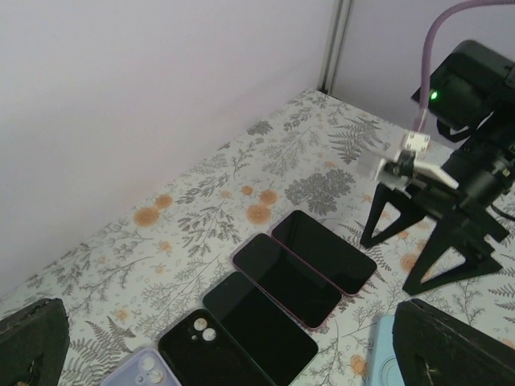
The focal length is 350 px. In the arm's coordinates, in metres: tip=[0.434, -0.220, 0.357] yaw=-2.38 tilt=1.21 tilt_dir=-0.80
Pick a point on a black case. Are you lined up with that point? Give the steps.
Black case: at (212, 363)
Spot straight below the gripper: below the picture
Offset right in the picture ≈ -0.031 m
Offset up in the picture ≈ 0.097 m
Picture right, in the arm's axes = (cos(yaw), sin(yaw)) = (cos(-2.38), sin(-2.38)) = (-0.724, -0.690)
Picture up, in the arm's axes = (-sin(yaw), cos(yaw)) = (0.690, -0.724)
Move = offset right × picture right + offset up × picture up = -0.031 × (-0.724, -0.690) + 0.097 × (0.690, -0.724) = (0.089, -0.049) m
New position = tip + move = (0.434, -0.220) + (0.089, -0.049) = (0.523, -0.269) m
Distance to move = √(0.089² + (-0.049)²) = 0.102 m
Lined up (within 0.02 m)? 0.102 ≥ 0.02, so no
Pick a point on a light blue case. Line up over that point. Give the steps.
Light blue case: at (143, 370)
Spot straight below the gripper: below the picture
Offset right in the picture ≈ -0.112 m
Offset up in the picture ≈ 0.091 m
Picture right, in the arm's axes = (cos(yaw), sin(yaw)) = (cos(-2.38), sin(-2.38)) = (-0.724, -0.690)
Picture up, in the arm's axes = (-sin(yaw), cos(yaw)) = (0.690, -0.724)
Move = offset right × picture right + offset up × picture up = -0.112 × (-0.724, -0.690) + 0.091 × (0.690, -0.724) = (0.144, 0.011) m
New position = tip + move = (0.434, -0.220) + (0.144, 0.011) = (0.578, -0.209) m
Distance to move = √(0.144² + 0.011²) = 0.144 m
Already lined up (within 0.02 m)? 0.144 ≥ 0.02, so no
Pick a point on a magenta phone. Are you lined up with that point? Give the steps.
Magenta phone: at (281, 273)
Spot straight below the gripper: below the picture
Offset right in the picture ≈ 0.061 m
Offset up in the picture ≈ 0.213 m
Picture right, in the arm's axes = (cos(yaw), sin(yaw)) = (cos(-2.38), sin(-2.38)) = (-0.724, -0.690)
Picture up, in the arm's axes = (-sin(yaw), cos(yaw)) = (0.690, -0.724)
Move = offset right × picture right + offset up × picture up = 0.061 × (-0.724, -0.690) + 0.213 × (0.690, -0.724) = (0.103, -0.196) m
New position = tip + move = (0.434, -0.220) + (0.103, -0.196) = (0.537, -0.416) m
Distance to move = √(0.103² + (-0.196)²) = 0.221 m
Lined up (within 0.02 m)? 0.221 ≥ 0.02, so no
